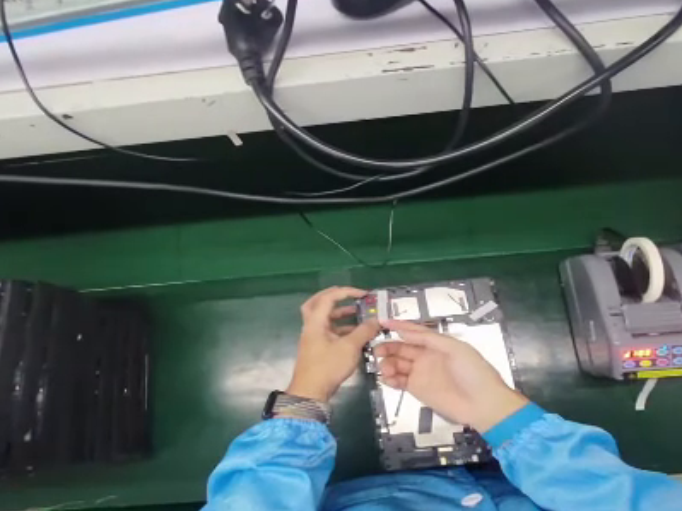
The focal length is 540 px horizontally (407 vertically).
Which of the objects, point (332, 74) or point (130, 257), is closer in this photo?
point (332, 74)

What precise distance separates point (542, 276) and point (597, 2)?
1.529 ft

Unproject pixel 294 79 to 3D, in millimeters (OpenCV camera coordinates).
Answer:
(-26, -137, 341)

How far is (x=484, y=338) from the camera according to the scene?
0.536 meters

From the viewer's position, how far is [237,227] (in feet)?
2.571

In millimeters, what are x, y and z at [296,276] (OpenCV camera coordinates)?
(-62, 41, 771)

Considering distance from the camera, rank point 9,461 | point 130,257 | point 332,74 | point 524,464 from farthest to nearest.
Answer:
point 130,257, point 9,461, point 524,464, point 332,74

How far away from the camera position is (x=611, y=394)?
62.1 cm

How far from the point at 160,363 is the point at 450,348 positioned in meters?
0.452

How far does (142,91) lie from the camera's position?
0.356 metres

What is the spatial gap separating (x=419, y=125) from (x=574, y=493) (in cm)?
35.7

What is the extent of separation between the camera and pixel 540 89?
1.084 ft

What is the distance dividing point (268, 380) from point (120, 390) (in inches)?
7.23

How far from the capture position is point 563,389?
635mm

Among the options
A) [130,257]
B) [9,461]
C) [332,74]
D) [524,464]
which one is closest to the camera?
[332,74]

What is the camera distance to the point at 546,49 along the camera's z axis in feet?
1.025

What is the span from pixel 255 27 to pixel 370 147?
10.9 centimetres

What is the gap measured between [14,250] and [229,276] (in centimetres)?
28.7

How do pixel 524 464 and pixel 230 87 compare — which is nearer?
pixel 230 87

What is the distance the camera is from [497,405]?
1.377 ft

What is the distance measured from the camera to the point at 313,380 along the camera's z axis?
49.5 centimetres

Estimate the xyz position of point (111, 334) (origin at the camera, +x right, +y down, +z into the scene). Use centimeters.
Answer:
(-28.3, 13.2, 68.2)
